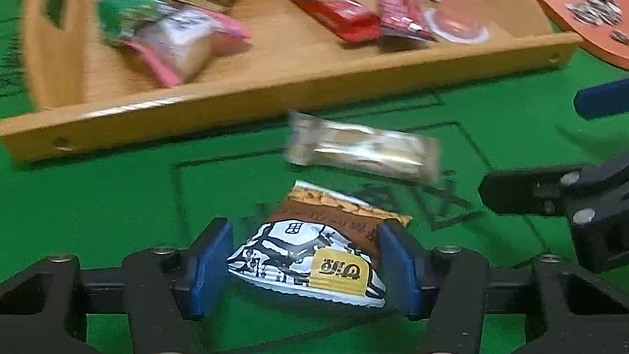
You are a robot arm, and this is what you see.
<question>distance camera the pale beige snack packet at (362, 151)
Answer in a sentence.</question>
<answer>The camera is 21.4 centimetres from the pale beige snack packet at (362, 151).</answer>
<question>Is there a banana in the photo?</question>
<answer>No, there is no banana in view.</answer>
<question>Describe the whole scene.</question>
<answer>A black gripper with blue pads is around a brown and white snack packet on a green surface with dark line markings. Another shiny, pale wrapped item lies just beyond it. Behind them is a wooden tray holding several colorful packets, and part of an orange object with small metallic items on it shows in the top right corner.</answer>
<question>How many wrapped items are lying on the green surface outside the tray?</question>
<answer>Two wrapped items are lying on the green surface.</answer>
